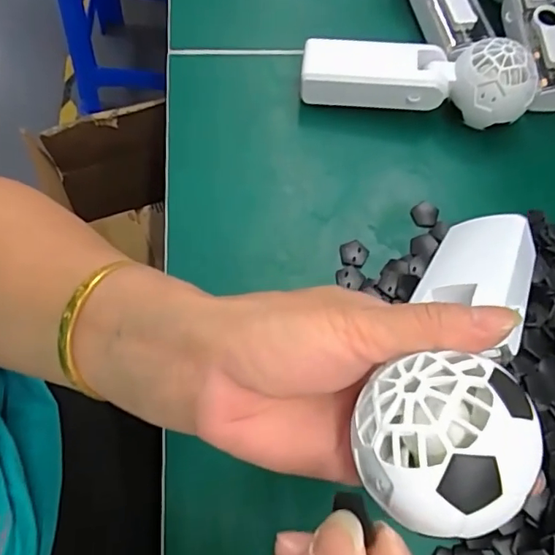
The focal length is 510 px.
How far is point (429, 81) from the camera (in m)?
0.36
